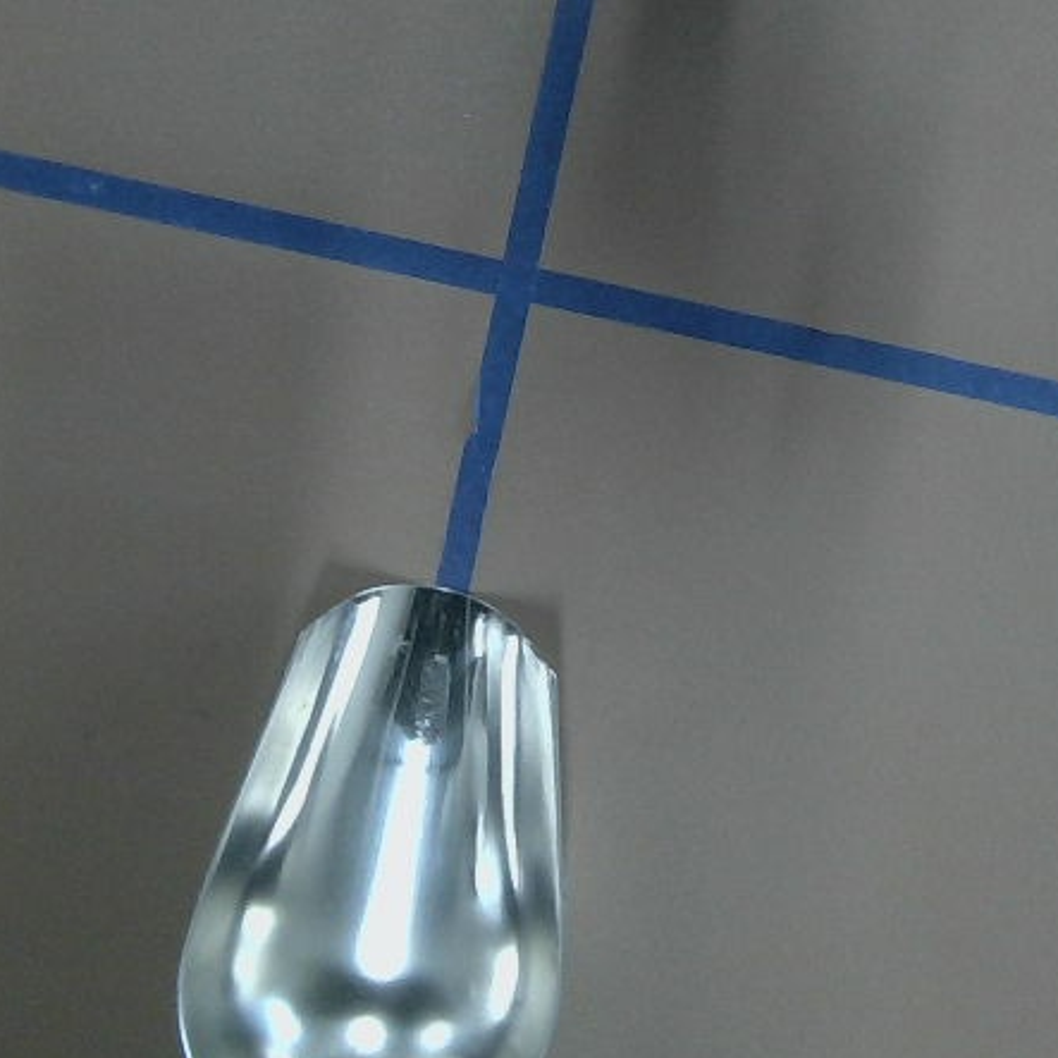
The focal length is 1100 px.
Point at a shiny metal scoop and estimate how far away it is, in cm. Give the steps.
Location: (380, 906)
Endpoints: (228, 826), (557, 826)
Apparent size = 557 - 228 = 329 px
True size ≈ 8.9 cm
Distance = focal length · true size / apparent size = 1100 · 8.9 / 329 = 29.8 cm
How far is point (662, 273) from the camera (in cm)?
31.2
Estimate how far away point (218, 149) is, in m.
0.303
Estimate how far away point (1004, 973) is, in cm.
33.4
